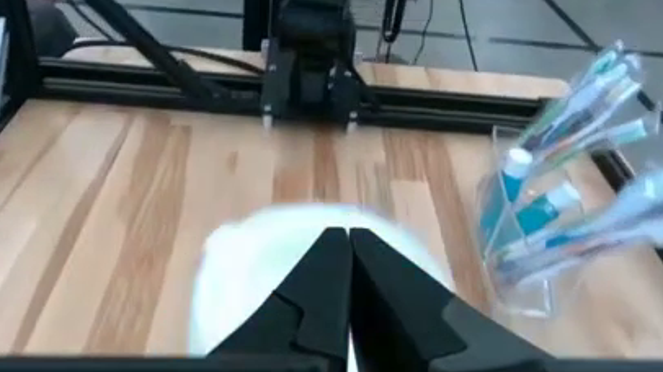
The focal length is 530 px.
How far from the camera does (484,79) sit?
0.83 m

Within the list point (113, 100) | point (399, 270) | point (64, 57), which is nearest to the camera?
point (399, 270)

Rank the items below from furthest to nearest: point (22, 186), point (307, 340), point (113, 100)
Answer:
point (113, 100) → point (22, 186) → point (307, 340)

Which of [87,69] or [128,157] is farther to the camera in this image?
[87,69]

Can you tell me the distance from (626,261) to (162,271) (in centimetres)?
45.5

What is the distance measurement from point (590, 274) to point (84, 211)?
49.9 cm

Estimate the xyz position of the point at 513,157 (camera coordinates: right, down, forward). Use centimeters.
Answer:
(17.2, -2.8, 51.5)

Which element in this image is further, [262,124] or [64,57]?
[64,57]

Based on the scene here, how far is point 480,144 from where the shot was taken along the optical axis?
0.69m

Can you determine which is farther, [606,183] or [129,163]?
[606,183]

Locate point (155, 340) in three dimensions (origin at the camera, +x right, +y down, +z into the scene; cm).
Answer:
(-13.9, 12.1, 41.6)

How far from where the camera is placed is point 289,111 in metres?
0.67

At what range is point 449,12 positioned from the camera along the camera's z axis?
341.1 cm

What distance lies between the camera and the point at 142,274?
0.46 meters

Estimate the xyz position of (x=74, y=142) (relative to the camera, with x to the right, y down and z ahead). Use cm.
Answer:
(-29.6, -5.0, 58.9)

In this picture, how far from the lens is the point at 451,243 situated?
544 mm

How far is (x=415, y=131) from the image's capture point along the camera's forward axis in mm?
694

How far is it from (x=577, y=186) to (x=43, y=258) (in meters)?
0.58

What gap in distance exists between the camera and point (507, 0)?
12.153 ft

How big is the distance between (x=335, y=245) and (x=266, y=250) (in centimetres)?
12.9

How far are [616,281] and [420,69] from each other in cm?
42.5

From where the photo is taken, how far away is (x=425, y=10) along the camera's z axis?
3.40m

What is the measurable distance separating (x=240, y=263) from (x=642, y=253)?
0.51 m
